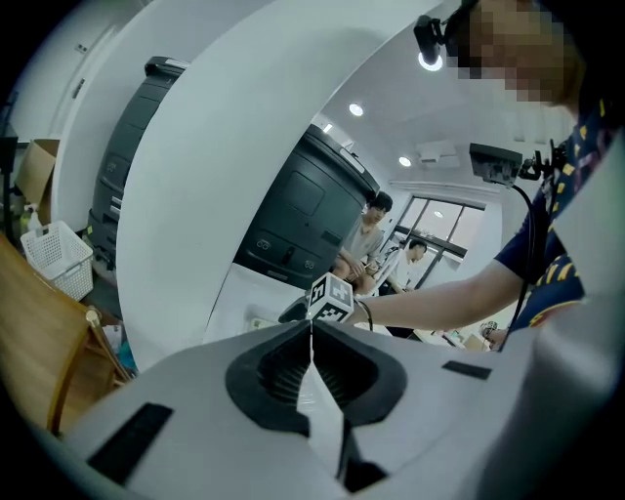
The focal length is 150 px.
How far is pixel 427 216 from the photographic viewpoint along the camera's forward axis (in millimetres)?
4087

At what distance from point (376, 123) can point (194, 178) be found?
502.3 centimetres

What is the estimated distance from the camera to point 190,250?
0.176 meters

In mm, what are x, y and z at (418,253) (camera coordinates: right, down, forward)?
(1195, 43, 1447)

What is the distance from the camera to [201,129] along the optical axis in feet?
0.416

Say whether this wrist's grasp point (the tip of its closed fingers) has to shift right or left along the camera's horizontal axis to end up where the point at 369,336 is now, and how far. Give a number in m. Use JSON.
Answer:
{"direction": "right", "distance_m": 0.027}

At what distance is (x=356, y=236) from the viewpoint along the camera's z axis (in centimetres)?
125.7

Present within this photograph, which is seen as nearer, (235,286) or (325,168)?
(235,286)

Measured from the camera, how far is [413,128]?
2.725m

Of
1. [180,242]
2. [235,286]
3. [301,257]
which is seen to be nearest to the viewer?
[180,242]

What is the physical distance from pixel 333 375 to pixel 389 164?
19.880ft

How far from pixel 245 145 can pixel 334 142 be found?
39.1 centimetres

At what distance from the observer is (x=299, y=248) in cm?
60.4

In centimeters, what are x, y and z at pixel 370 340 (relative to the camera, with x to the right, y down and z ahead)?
(3.3, 5.2, 7.3)

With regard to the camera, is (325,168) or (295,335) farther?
(325,168)

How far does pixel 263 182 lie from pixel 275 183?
0.343m

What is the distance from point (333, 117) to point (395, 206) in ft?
12.220

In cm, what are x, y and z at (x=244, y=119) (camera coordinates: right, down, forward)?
(-8.3, -16.2, 13.9)

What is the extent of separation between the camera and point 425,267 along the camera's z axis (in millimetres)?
3746

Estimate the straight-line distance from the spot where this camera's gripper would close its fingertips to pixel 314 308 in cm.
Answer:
17.3

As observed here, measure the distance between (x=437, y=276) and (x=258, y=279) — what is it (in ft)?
15.530

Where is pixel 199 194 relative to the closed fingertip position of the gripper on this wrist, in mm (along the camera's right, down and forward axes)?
(-152, -124, 47)

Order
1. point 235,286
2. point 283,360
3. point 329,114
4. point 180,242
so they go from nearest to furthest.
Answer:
point 283,360 → point 180,242 → point 235,286 → point 329,114

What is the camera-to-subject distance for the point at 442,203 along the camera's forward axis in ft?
12.091

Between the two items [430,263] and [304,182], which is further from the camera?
[430,263]

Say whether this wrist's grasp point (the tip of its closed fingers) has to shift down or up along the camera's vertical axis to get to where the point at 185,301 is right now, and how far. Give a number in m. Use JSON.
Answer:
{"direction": "down", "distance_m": 0.035}

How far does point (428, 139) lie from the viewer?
8.977 feet
